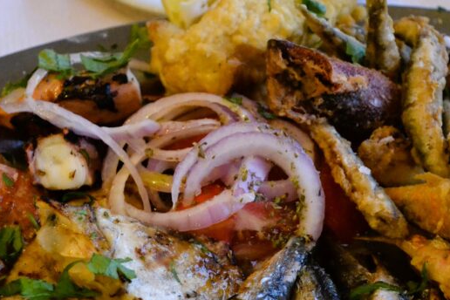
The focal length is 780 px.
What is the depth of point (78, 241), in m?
0.283
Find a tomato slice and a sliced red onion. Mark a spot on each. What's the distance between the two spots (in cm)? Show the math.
Tomato slice: pixel (339, 210), depth ≈ 33.4 cm
Sliced red onion: pixel (279, 158), depth ≈ 33.0 cm
Gap across the image ≈ 3.4 cm
Depth gap = 33.4 − 33.0 = 0.4 cm
Straight-line distance = √(gap across the image² + depth gap²) = √(3.4² + 0.4²) = 3.4 cm
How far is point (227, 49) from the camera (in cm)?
37.8
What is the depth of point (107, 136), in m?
0.349
